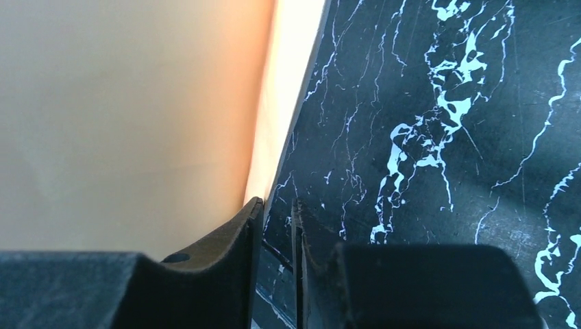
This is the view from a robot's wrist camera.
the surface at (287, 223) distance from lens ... 15.6 inches
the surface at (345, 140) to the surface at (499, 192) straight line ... 5.9 inches
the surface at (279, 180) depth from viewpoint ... 15.9 inches
